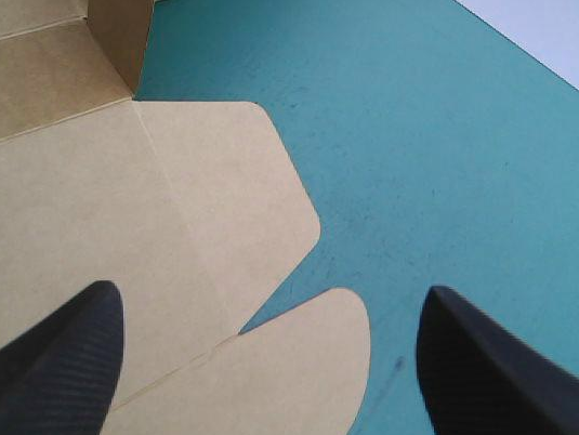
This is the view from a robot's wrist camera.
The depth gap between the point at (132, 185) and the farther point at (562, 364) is 0.07 m.
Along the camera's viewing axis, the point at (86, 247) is 0.36 m out.
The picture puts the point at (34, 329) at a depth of 0.10 m.
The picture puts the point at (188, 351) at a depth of 0.36 m.
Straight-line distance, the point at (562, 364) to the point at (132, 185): 0.36 m.
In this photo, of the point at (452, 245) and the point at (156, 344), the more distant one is the point at (452, 245).
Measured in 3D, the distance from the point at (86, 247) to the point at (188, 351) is 0.10 m.
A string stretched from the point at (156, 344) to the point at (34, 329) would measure 0.27 m.
